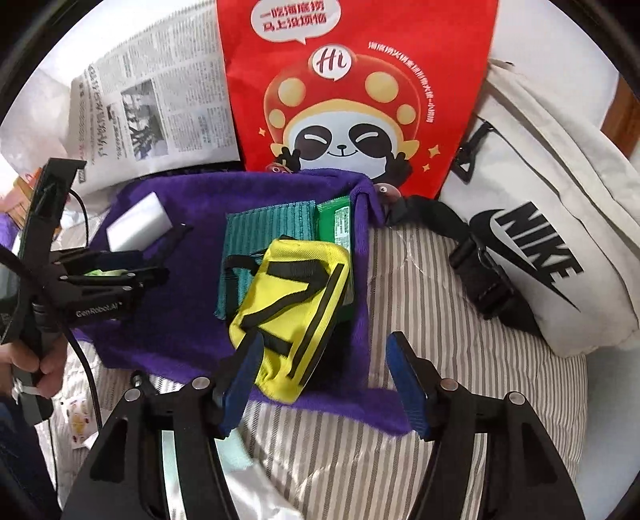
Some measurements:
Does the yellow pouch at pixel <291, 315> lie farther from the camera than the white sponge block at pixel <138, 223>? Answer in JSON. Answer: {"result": false}
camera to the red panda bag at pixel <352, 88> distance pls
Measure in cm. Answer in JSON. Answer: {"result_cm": 16.4}
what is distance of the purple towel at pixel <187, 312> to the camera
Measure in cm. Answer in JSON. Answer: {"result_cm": 19.8}
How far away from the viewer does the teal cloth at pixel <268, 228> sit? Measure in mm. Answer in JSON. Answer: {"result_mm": 221}
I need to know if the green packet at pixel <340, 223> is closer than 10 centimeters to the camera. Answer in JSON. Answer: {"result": false}
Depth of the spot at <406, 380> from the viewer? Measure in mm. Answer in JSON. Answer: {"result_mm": 85}
